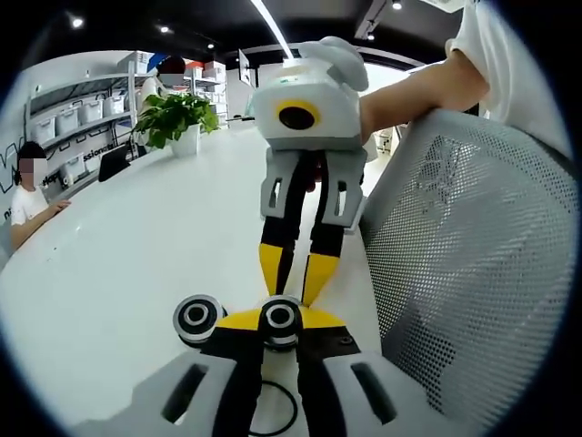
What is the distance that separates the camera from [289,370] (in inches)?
4.03

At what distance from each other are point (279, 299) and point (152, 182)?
518mm

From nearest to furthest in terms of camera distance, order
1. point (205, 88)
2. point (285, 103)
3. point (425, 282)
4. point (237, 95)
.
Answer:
point (285, 103), point (425, 282), point (205, 88), point (237, 95)

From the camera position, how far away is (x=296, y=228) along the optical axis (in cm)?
15.9

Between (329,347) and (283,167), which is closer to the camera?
(329,347)

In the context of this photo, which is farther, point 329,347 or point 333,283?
point 333,283

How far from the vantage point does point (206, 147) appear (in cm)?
82.7

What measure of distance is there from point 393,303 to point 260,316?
5.20 inches

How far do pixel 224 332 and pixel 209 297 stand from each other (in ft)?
0.213

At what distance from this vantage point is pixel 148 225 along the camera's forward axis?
0.257m

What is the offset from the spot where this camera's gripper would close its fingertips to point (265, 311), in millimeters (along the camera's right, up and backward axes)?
(-18, -4, -6)

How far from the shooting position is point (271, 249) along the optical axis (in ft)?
0.483

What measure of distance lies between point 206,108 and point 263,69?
544.3 cm

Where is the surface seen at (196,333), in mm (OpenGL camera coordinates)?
(-63, -78, -106)

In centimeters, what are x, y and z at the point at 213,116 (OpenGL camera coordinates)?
(-31.2, 44.1, -67.8)

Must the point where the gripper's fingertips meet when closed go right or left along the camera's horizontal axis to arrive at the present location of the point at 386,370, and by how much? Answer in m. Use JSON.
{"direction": "right", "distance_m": 0.033}

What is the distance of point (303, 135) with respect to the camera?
12.3cm

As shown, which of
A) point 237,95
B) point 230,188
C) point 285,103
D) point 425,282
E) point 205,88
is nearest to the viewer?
point 285,103

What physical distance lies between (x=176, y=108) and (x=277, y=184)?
0.707 meters

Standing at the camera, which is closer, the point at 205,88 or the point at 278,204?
the point at 278,204

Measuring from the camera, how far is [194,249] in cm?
21.0

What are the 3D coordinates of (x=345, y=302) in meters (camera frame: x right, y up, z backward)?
(0.050, -0.070, -0.150)

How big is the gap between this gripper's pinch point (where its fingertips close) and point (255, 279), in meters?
0.069

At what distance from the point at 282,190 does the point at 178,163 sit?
2.029ft

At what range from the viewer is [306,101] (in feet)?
0.308

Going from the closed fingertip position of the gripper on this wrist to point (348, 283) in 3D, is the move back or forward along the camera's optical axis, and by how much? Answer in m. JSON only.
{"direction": "forward", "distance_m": 0.052}

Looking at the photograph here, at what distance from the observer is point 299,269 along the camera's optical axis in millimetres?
186
